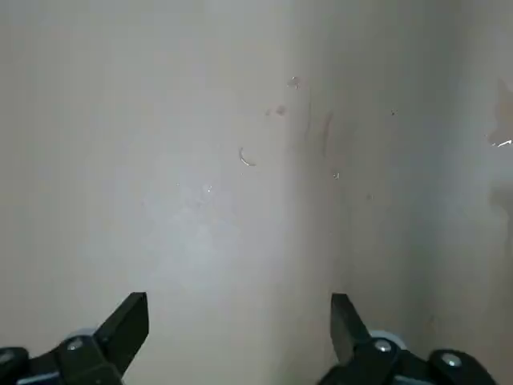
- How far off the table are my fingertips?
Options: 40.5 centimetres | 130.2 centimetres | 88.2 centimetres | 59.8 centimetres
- 40.5 centimetres
